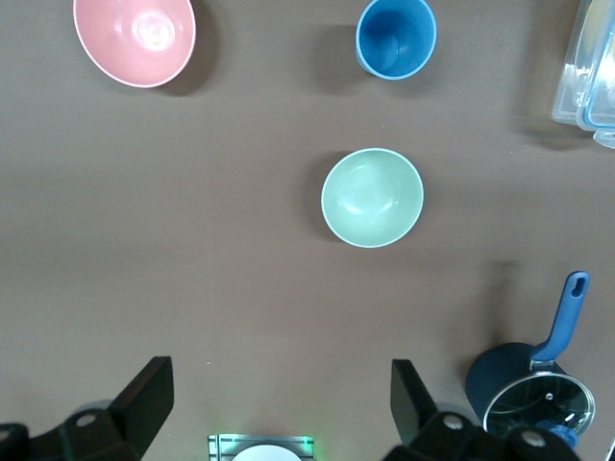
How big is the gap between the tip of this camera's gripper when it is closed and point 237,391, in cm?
55.2

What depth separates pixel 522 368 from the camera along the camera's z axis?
56.9 cm

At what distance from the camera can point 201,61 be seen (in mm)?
482

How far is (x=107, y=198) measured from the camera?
0.54 meters

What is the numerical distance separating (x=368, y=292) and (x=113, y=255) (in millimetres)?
400

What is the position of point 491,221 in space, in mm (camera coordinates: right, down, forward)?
(276, -16, 562)

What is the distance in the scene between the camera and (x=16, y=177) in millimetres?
526

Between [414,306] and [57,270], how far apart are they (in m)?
0.57

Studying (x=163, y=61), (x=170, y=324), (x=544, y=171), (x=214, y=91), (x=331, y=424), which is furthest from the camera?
(x=331, y=424)

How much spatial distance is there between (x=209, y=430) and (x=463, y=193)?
60.9 centimetres

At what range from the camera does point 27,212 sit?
543 mm

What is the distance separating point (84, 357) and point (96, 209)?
0.27 m

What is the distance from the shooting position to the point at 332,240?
568 mm

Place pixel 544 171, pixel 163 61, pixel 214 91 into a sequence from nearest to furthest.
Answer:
pixel 163 61, pixel 214 91, pixel 544 171

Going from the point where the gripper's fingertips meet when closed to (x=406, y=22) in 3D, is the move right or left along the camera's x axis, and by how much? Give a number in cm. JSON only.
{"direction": "right", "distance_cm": 12.3}

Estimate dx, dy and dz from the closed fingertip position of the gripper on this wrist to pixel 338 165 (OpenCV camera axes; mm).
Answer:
(50, -150, 339)

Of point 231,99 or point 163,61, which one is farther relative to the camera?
point 231,99

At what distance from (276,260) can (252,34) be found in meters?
0.32

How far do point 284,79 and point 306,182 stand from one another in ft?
0.47

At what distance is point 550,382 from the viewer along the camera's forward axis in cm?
56.2

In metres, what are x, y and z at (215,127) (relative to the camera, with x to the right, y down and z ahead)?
(-0.129, -0.144, 0.510)

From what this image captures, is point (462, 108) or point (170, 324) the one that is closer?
point (462, 108)

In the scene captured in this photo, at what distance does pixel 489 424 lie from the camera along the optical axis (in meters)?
0.63

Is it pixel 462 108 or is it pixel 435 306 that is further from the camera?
pixel 435 306

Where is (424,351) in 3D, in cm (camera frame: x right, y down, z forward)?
(19.6, 20.6, 63.6)

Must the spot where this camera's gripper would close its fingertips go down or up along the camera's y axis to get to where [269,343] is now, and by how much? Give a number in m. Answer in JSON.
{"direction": "down", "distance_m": 0.127}

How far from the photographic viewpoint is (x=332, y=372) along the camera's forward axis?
2.120ft
